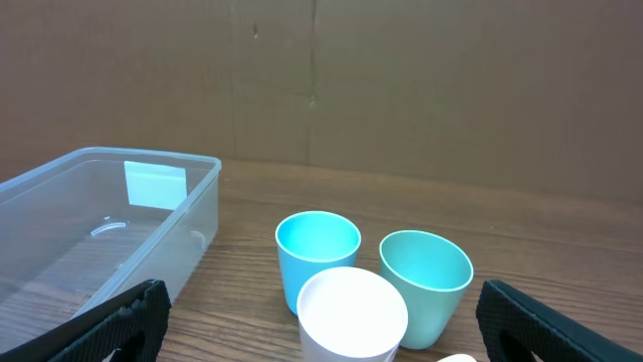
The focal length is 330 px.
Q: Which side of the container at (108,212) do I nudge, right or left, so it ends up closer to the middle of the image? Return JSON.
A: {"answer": "left"}
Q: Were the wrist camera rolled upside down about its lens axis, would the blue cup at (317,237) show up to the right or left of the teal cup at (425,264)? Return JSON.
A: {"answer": "right"}
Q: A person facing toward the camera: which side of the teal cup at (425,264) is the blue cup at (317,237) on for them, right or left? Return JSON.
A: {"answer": "right"}
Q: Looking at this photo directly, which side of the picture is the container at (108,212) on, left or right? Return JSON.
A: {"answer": "left"}
